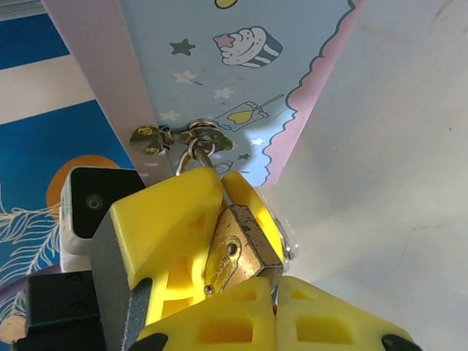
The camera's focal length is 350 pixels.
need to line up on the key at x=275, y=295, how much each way 0.0 cm to the right, 1.0 cm up.
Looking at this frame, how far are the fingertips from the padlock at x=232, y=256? 1.7 cm.
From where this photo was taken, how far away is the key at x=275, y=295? 8.1 cm.
